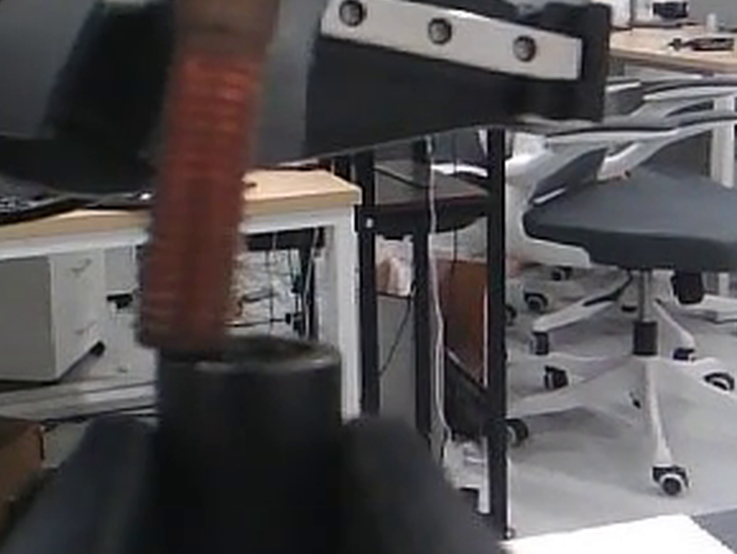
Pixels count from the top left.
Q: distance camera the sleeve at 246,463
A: The camera sees the sleeve at 246,463 at a depth of 0.11 metres.
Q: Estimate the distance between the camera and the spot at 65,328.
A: The range from the camera to the spot at 65,328 is 3.13 metres.
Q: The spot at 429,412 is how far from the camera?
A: The depth of the spot at 429,412 is 2.61 metres.
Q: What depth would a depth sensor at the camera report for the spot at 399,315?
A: From the viewpoint of this photo, the spot at 399,315 is 2.56 metres away.
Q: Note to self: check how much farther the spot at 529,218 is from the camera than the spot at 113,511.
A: The front-to-back separation from the spot at 113,511 back to the spot at 529,218 is 2.62 metres.
